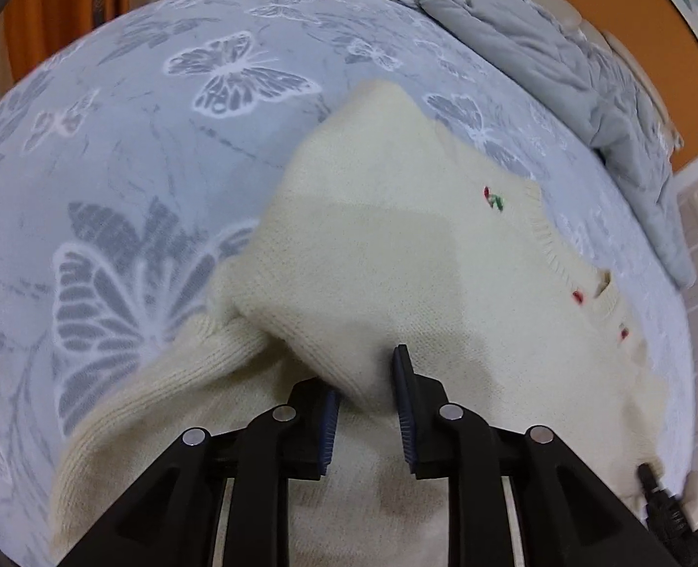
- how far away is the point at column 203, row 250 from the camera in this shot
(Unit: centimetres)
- Approx. 13.1 centimetres.
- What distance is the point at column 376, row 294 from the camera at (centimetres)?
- Approx. 12.7 centimetres.
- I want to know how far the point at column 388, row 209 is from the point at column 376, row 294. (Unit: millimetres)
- Approx. 46 millimetres.
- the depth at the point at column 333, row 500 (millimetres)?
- Approx. 100 millimetres.
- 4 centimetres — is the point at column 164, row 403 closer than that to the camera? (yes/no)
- No.
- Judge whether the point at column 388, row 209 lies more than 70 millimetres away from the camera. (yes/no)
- Yes.
